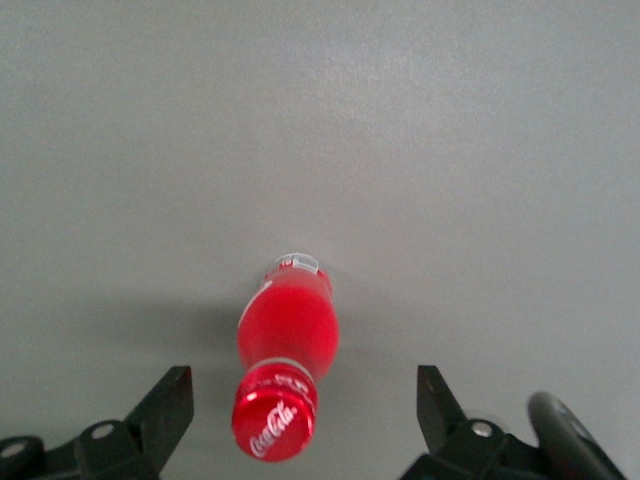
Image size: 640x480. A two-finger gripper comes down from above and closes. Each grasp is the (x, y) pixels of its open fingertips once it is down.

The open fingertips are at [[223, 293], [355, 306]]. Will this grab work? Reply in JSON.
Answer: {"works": false, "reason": "misses"}

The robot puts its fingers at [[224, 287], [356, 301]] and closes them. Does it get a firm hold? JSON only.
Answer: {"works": false, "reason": "misses"}

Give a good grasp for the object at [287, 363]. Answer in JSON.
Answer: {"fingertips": [[215, 372], [343, 385]]}

